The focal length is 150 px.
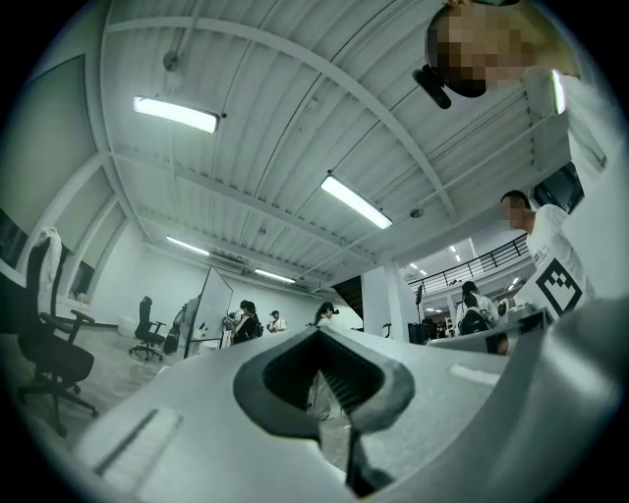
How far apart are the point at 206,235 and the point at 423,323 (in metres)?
5.721

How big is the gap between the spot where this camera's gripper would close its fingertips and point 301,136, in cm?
179.7

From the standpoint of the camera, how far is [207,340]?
148.3 cm

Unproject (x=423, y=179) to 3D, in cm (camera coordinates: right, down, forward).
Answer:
(143.8, -97.3, 160.3)

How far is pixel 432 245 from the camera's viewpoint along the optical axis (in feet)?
7.930

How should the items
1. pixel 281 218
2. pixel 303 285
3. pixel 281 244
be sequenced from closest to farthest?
1. pixel 281 218
2. pixel 281 244
3. pixel 303 285

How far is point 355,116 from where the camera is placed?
1.132m

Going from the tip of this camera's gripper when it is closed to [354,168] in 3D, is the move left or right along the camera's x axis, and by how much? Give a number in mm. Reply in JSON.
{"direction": "right", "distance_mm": 467}

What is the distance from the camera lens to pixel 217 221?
2.589 meters

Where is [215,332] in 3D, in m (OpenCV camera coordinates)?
(-1.392, 1.131, 1.694)

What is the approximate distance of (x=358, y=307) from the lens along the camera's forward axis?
14.442ft

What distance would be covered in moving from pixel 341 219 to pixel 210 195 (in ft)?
7.264

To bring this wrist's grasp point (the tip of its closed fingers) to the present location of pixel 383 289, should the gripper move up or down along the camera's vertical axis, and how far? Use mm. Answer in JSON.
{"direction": "down", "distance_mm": 862}

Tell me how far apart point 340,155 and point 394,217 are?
4.518ft

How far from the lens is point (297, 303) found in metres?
4.887

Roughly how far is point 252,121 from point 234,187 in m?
1.002

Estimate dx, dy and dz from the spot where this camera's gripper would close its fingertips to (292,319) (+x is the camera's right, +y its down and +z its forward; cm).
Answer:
(-75.4, 216.8, 444.9)

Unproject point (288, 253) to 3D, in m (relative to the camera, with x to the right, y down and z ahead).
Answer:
(-0.645, 0.048, 3.523)

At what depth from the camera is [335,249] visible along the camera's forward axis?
323.7cm

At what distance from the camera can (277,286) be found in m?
4.507

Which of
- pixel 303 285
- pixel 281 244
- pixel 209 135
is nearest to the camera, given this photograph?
pixel 209 135

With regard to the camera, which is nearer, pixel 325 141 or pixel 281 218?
pixel 325 141

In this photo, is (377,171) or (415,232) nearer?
(377,171)

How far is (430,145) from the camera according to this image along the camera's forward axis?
1.211 m

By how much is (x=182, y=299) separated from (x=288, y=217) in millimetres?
3605

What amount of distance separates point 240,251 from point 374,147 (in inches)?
129.53

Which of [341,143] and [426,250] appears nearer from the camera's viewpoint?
[341,143]
